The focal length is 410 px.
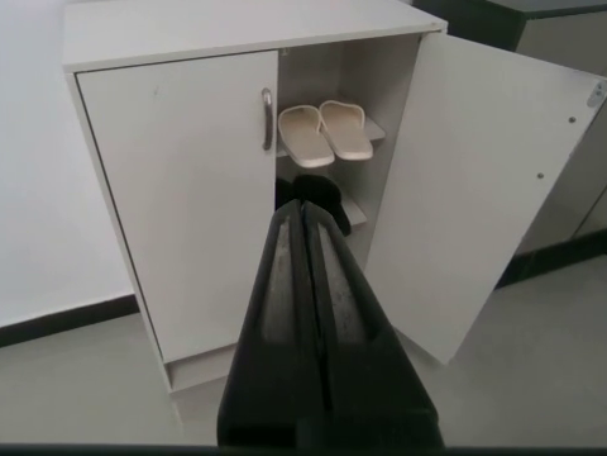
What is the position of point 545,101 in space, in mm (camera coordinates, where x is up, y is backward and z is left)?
(182, -626, -349)

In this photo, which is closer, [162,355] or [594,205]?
[162,355]

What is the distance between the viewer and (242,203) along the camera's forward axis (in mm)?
730

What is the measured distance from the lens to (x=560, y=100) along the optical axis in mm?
613

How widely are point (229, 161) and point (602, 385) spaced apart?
1.255 meters

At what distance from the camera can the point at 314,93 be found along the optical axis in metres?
1.018

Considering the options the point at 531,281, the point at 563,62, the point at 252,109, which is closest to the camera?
the point at 252,109

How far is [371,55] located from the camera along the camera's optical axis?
87.9 cm

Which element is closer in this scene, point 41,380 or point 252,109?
point 252,109

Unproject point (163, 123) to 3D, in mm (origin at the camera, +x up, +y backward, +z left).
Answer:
(147, -568, 197)

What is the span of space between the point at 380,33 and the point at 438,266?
1.610 feet

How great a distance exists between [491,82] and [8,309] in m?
1.246

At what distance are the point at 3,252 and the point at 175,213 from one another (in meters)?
0.589

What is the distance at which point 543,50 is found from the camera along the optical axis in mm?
809

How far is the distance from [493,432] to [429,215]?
25.58 inches

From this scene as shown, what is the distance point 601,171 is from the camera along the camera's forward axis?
120.9 cm

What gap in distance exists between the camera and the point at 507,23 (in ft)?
2.545

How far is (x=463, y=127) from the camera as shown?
0.731 meters

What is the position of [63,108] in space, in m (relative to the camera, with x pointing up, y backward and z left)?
(0.244, -0.800, 0.488)

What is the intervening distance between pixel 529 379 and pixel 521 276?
36.9 centimetres

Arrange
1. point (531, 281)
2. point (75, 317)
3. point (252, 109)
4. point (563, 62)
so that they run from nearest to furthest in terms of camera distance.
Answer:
1. point (252, 109)
2. point (563, 62)
3. point (75, 317)
4. point (531, 281)

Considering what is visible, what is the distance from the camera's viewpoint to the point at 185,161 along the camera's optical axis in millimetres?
624

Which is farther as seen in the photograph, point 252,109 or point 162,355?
point 162,355
